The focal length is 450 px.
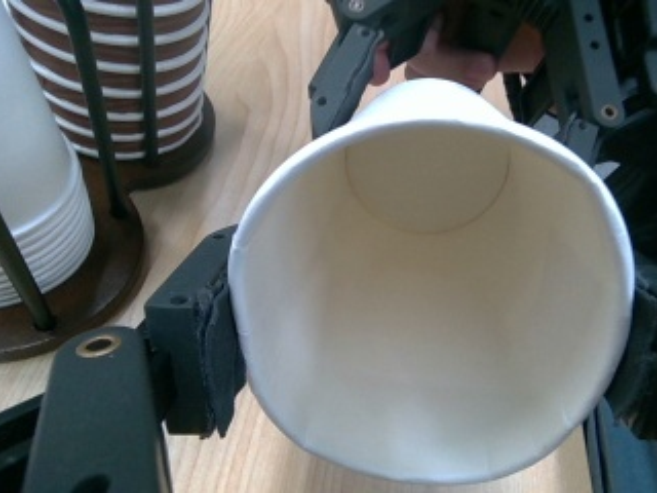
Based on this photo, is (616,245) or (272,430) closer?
(616,245)

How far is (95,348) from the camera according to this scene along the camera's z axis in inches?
2.63

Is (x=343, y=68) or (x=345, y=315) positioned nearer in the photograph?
(x=345, y=315)

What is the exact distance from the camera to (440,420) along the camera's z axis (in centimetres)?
8.7

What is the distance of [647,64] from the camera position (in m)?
0.131

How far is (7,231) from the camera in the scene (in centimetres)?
14.2

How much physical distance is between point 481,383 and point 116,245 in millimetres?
194

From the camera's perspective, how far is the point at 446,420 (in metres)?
0.086

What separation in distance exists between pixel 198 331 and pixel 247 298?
11 mm

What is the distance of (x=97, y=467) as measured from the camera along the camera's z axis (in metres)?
0.047

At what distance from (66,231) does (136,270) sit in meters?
0.040

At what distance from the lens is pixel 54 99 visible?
0.224m

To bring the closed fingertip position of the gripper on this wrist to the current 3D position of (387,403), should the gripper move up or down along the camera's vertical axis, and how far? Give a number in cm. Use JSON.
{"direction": "down", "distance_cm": 3.0}

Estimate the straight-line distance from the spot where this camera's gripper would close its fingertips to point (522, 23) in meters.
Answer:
0.114

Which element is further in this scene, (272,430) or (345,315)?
(272,430)

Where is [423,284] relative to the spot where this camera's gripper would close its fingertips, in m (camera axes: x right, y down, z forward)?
(0.007, 0.008, 0.003)

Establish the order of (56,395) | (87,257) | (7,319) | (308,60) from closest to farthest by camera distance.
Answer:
1. (56,395)
2. (7,319)
3. (87,257)
4. (308,60)

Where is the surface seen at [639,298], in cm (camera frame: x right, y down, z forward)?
(5.1, 0.9, 6.9)

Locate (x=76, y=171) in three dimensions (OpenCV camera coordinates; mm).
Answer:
(-104, -31, 192)

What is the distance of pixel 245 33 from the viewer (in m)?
0.372

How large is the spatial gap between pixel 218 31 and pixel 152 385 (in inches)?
14.23

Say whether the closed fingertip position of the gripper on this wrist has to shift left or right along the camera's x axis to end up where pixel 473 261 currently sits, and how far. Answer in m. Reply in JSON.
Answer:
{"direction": "right", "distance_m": 0.020}

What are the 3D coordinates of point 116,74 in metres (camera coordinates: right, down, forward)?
(-0.096, -0.078, 0.209)

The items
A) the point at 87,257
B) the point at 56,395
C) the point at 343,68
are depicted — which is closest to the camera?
the point at 56,395

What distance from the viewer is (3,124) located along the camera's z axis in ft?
0.478

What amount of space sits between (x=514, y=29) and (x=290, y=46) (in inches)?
10.05
